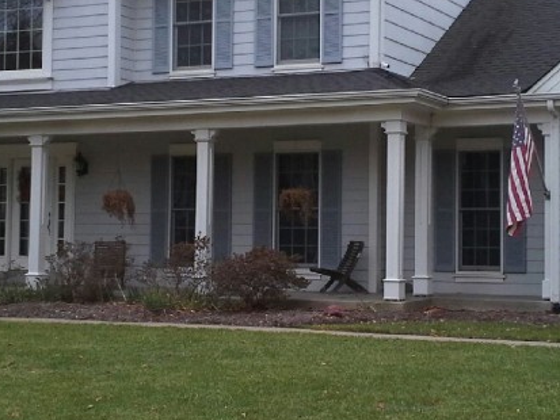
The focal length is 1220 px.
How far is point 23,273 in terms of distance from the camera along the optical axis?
68.2 feet

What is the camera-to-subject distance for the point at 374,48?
19290 millimetres

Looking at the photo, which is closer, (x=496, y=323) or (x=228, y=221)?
(x=496, y=323)

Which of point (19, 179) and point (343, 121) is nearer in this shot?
point (343, 121)

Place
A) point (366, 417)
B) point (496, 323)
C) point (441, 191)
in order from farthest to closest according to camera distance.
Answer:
point (441, 191)
point (496, 323)
point (366, 417)

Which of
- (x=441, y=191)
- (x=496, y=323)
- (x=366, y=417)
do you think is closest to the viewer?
(x=366, y=417)

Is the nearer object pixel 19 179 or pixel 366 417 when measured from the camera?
pixel 366 417

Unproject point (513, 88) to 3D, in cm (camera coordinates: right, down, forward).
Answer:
(347, -181, 1819)

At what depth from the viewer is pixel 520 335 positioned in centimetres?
1469

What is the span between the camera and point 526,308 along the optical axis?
58.9ft

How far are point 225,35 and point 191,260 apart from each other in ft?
14.1

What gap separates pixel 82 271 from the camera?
64.4 feet

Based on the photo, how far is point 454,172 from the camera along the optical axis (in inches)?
780

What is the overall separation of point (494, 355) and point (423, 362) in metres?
0.95

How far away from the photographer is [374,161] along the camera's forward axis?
771 inches

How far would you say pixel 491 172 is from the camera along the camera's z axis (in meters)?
19.7

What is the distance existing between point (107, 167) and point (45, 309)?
446 centimetres

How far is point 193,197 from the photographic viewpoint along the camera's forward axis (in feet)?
70.5

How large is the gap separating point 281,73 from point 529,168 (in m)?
4.91

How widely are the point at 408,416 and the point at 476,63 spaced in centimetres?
1162

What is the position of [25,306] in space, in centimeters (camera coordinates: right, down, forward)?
(-393, 149, 1884)

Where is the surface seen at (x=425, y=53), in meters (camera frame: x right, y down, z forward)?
(2.49, -2.69, 20.92)

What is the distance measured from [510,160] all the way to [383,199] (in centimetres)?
235
